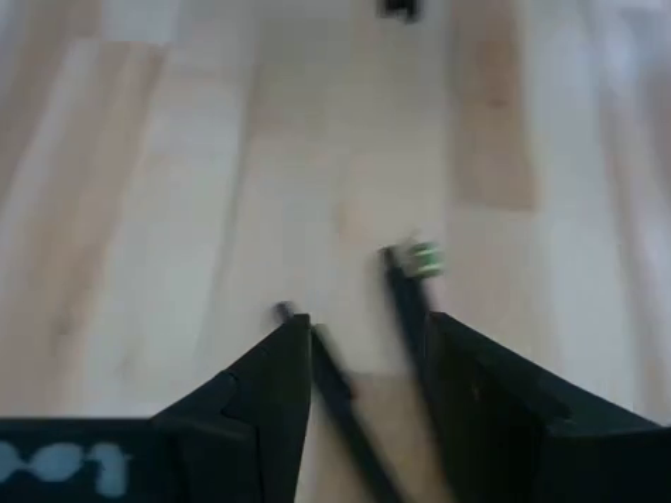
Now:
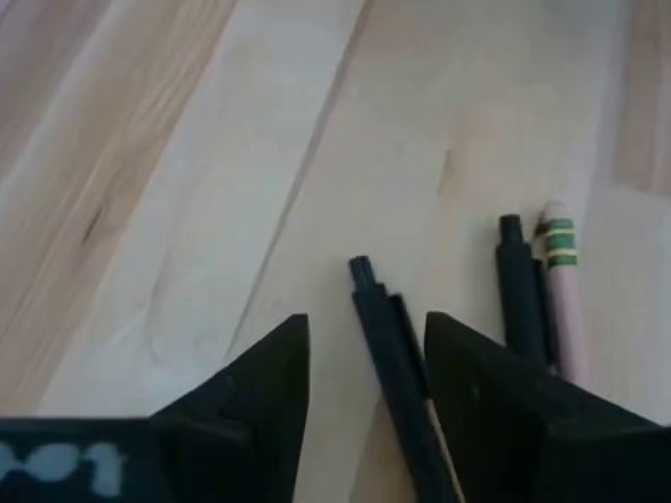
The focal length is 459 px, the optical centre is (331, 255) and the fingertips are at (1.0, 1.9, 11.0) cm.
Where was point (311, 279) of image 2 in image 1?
[248, 325]
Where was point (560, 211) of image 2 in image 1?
[422, 236]
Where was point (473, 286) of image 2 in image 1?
[371, 306]
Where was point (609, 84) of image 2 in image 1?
[442, 128]
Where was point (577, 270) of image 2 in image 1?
[442, 279]
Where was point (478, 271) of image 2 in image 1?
[374, 294]
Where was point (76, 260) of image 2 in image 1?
[53, 345]
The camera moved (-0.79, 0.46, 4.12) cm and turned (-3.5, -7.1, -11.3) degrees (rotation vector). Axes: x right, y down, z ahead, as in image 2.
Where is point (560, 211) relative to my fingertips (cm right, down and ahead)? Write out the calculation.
Match in image 1: (422, 236)
Lens distortion: small
With the camera's turn undone = (422, 236) rotated by (3.5, 7.1, 11.3) degrees = (488, 231)
Parallax in x = 488 - 560 = -72 px
Pixels from centre = 488 - 331 = 157 px
Depth = (focal length × move right - pixels from centre × move ahead) / parallax = (459 × (-0.79) - 157 × 4.12) / (-72) = (-362.61 - 646.84) / (-72) = -1009.45 / (-72) = 14.0 cm
Right of the camera = (x - centre x) × depth / focal length = (560 - 331) × 14.0 / 459 = 7.0 cm
Down from the camera = (y - centre y) × depth / focal length = (211 - 255) × 14.0 / 459 = -1.3 cm
Offset = (right, down, depth) - fingertips = (7.0, -1.3, 14.0) - (1.0, 1.9, 11.0) = (6.0, -3.2, 3.0) cm
Between the fingers? no
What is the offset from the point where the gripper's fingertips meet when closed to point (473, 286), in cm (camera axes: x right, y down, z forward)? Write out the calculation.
Match in image 1: (371, 306)
Lens distortion: small
With the camera's turn undone = (371, 306) rotated by (3.5, 7.1, 11.3) degrees = (420, 291)
Parallax in x = 420 - 473 = -53 px
Pixels from centre = 420 - 331 = 89 px
Depth = (focal length × move right - pixels from centre × move ahead) / parallax = (459 × (-0.79) - 89 × 4.12) / (-53) = (-362.61 - 366.68) / (-53) = -729.29 / (-53) = 13.8 cm
Right of the camera = (x - centre x) × depth / focal length = (473 - 331) × 13.8 / 459 = 4.3 cm
Down from the camera = (y - centre y) × depth / focal length = (286 - 255) × 13.8 / 459 = 0.9 cm
Offset = (right, down, depth) - fingertips = (4.3, 0.9, 13.8) - (1.0, 1.9, 11.0) = (3.3, -1.0, 2.8) cm
Between the fingers? no
